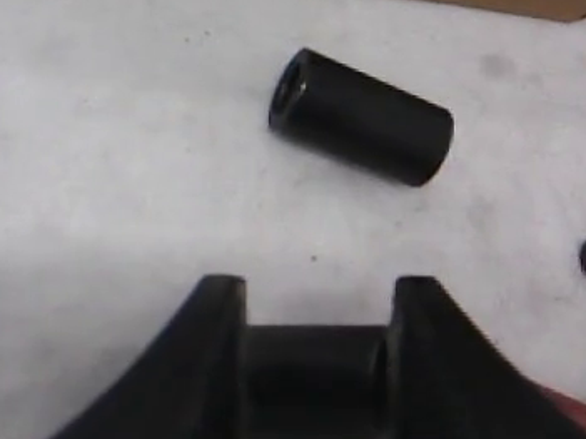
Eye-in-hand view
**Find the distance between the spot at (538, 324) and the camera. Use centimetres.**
17.8 centimetres

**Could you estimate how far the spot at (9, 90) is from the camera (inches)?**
5.7 inches

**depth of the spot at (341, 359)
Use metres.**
0.120 metres

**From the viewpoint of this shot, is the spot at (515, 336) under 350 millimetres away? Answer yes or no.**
yes

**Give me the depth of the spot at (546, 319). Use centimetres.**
17.9 centimetres

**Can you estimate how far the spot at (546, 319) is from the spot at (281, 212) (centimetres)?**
6.3 centimetres

